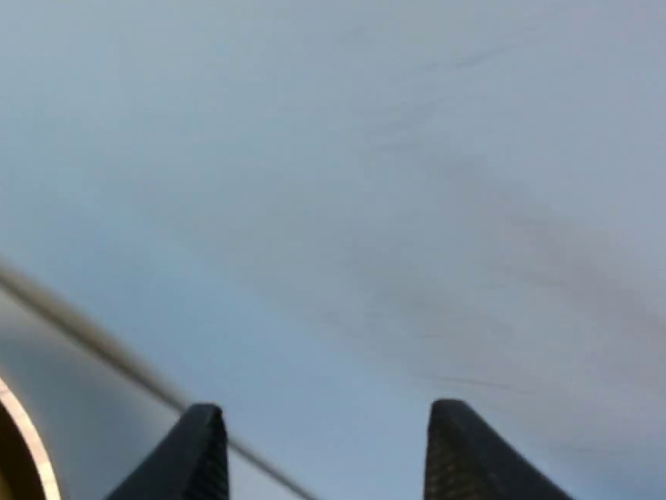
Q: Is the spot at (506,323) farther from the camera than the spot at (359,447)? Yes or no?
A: No.
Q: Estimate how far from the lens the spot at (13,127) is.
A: Approximately 0.318 m.
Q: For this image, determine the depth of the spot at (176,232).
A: Approximately 0.299 m.
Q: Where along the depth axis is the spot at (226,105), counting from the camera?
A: Approximately 0.289 m.
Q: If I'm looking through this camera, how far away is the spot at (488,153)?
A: Approximately 0.266 m.
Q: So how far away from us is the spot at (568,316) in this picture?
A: Approximately 0.257 m.
